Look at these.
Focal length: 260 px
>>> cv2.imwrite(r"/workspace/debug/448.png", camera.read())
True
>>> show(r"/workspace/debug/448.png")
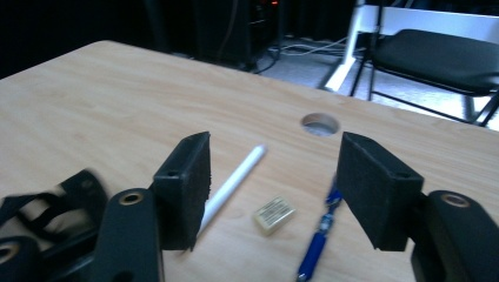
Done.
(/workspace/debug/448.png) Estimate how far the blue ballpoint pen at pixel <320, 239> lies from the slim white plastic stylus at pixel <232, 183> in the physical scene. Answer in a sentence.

distance from the slim white plastic stylus at pixel <232, 183> to the blue ballpoint pen at pixel <320, 239> is roughly 9.6 centimetres

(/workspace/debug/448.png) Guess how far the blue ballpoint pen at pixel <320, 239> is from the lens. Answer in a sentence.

By my estimate, the blue ballpoint pen at pixel <320, 239> is 21.1 centimetres from the camera.

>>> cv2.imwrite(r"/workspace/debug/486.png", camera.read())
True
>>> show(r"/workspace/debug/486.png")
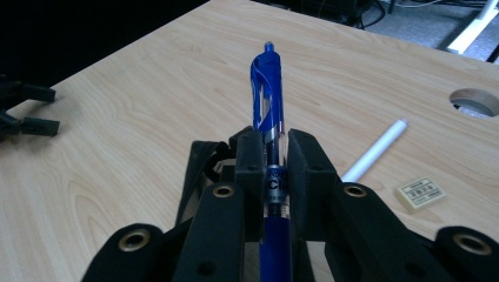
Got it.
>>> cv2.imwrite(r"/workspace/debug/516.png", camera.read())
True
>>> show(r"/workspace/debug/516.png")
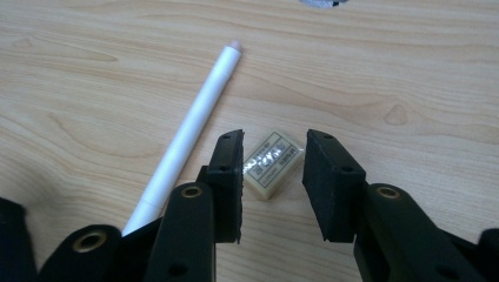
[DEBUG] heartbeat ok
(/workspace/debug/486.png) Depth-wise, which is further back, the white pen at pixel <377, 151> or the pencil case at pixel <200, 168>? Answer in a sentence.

Of the white pen at pixel <377, 151> and the pencil case at pixel <200, 168>, the more remote from the camera is the white pen.

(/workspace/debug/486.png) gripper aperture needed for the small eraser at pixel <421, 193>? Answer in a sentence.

The width across the small eraser at pixel <421, 193> works out to 2.2 centimetres.

